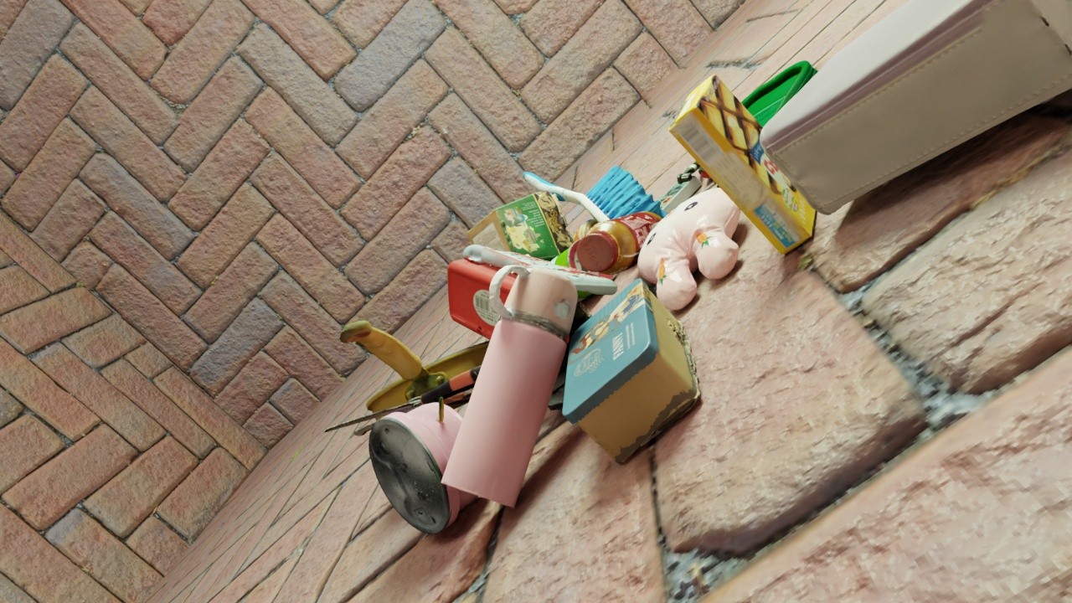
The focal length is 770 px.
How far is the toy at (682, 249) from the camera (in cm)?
74.6
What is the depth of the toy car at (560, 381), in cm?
77.5
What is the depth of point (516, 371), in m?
0.619
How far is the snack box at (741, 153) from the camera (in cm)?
62.7
